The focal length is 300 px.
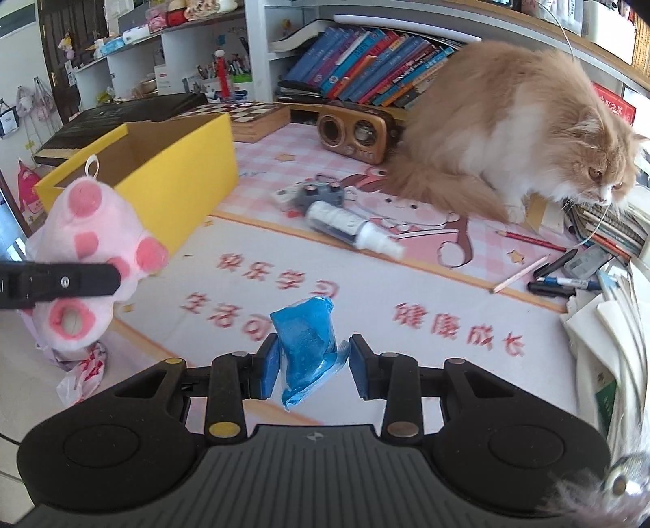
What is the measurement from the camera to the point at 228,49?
0.836 m

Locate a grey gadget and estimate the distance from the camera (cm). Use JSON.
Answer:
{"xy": [321, 195], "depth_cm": 35.5}

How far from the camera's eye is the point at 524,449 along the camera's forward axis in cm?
4.2

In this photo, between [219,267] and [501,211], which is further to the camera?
[501,211]

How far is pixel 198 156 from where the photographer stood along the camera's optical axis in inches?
13.33

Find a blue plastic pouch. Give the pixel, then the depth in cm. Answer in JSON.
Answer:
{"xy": [309, 345], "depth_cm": 13.1}

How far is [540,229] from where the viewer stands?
0.357m

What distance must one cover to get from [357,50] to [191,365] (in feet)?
2.229

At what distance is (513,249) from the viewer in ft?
1.081

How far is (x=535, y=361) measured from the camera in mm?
223

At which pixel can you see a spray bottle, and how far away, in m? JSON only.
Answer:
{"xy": [353, 230], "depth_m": 0.317}

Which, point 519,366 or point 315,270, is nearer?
point 519,366

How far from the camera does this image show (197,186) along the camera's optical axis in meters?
0.352

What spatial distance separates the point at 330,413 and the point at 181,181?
0.961 ft

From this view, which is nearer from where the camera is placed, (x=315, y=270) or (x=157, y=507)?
(x=157, y=507)

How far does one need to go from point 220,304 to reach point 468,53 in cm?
47.7

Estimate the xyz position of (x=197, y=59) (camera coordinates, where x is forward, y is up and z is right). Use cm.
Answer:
(80.8, 73.2, -40.4)

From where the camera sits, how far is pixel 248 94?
0.715 m

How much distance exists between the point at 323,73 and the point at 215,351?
65.8 centimetres

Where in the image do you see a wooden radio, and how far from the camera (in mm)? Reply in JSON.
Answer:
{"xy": [357, 132], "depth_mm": 451}

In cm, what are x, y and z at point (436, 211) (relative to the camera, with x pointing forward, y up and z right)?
(38.8, 8.1, 16.8)
